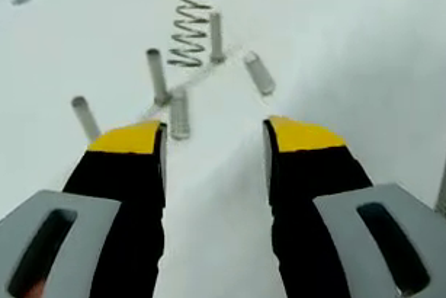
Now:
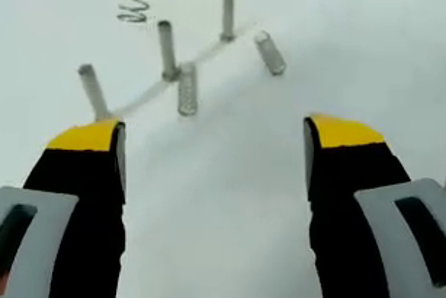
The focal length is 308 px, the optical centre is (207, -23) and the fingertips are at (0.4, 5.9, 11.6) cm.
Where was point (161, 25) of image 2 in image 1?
[150, 53]
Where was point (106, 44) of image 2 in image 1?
[100, 70]
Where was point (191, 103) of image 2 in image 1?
[184, 127]
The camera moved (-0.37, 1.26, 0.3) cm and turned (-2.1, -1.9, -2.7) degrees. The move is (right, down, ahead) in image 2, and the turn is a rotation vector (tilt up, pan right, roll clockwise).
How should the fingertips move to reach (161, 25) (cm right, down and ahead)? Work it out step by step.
Same point in image 1: (150, 53)
Lens distortion: too large to triangulate
Depth by eye ≈ 24.1 cm
Right of the camera = (x - centre x) · depth / focal length = (161 - 207) · 24.1 / 308 = -3.6 cm
Down from the camera = (y - centre y) · depth / focal length = (25 - (-23)) · 24.1 / 308 = 3.8 cm
Offset = (right, down, depth) - fingertips = (-3.6, 3.8, 24.1) - (0.4, 5.9, 11.6) = (-4.0, -2.1, 12.5) cm
Between the fingers? no
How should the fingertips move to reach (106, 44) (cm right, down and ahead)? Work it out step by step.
Same point in image 1: (100, 70)
Lens distortion: too large to triangulate
Depth by eye ≈ 30.9 cm
Right of the camera ≈ -10.7 cm
Down from the camera ≈ 7.1 cm
Offset = (right, down, depth) - fingertips = (-10.7, 7.1, 30.9) - (0.4, 5.9, 11.6) = (-11.1, 1.2, 19.3) cm
Between the fingers? no
